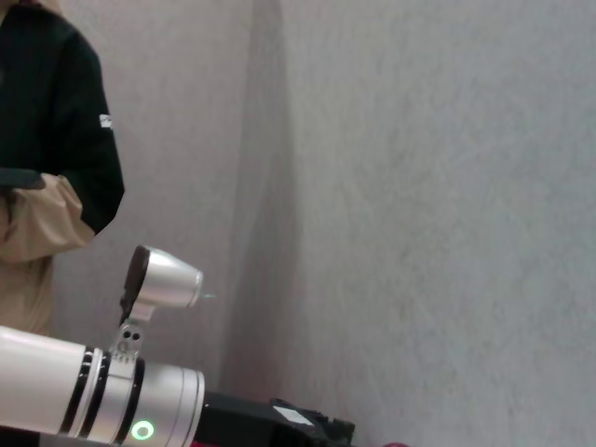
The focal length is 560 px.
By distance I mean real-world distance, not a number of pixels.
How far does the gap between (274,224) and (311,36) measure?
43.9 cm

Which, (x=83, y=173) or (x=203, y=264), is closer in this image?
(x=83, y=173)

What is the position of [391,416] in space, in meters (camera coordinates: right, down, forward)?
(0.132, 0.291, 0.860)

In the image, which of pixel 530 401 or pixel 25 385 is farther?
pixel 530 401

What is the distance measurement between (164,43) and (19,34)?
1.655 feet

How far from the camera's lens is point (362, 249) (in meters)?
0.986

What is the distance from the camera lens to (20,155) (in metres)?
1.079

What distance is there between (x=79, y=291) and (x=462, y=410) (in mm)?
1134

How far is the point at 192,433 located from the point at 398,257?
0.562m

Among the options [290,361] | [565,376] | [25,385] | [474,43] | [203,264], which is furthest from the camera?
[203,264]

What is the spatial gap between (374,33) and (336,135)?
0.201 m

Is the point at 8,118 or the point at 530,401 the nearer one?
the point at 530,401

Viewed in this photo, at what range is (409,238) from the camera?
86.7cm

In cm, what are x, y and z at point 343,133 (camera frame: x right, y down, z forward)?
(7.6, -17.7, 109.2)

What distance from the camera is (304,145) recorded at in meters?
1.244

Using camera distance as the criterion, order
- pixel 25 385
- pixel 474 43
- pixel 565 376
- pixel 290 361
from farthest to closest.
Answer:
pixel 290 361
pixel 474 43
pixel 565 376
pixel 25 385

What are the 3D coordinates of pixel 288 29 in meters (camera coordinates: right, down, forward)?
(-0.039, -0.481, 1.396)

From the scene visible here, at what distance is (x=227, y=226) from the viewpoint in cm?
160.7

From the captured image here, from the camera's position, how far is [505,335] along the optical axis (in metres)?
0.680

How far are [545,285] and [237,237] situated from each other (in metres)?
1.054

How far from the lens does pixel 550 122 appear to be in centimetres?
65.7

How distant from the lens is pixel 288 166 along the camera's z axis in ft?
4.302

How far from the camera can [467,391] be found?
726mm
